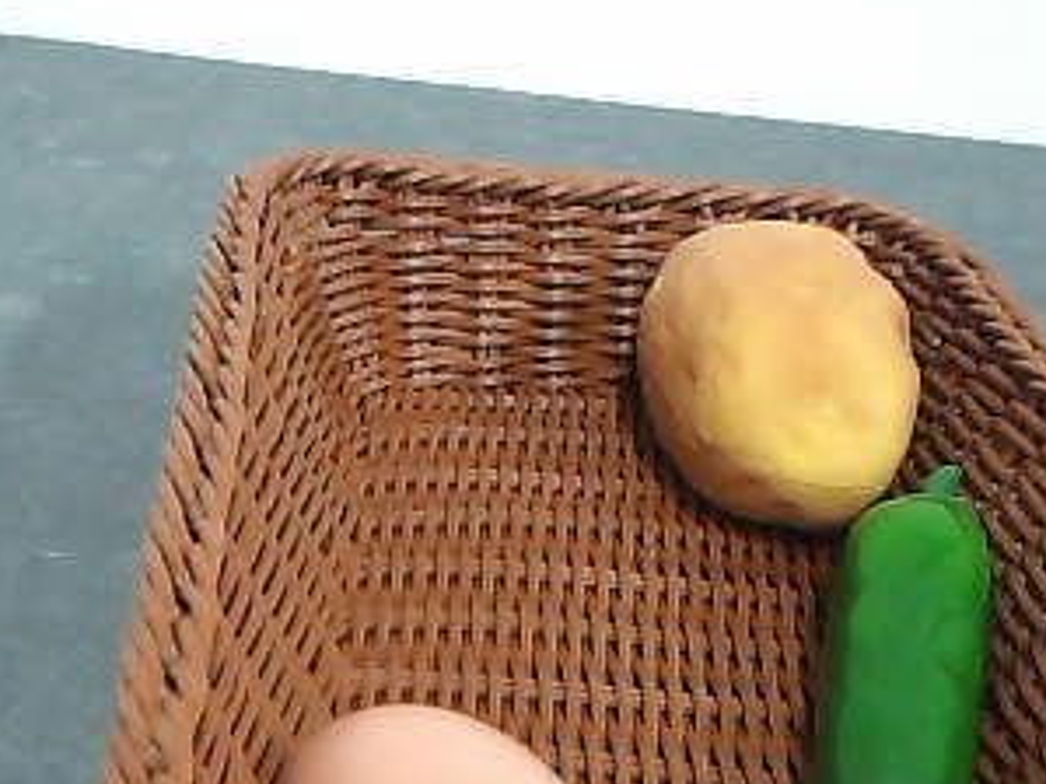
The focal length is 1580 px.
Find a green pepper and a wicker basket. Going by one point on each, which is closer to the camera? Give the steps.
Green pepper: at (911, 593), depth ≈ 31.5 cm
Wicker basket: at (421, 505), depth ≈ 38.7 cm
Comparison: 31.5 < 38.7
Closer: green pepper
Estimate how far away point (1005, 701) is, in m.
0.315
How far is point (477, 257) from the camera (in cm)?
43.0
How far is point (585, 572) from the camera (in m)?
0.368
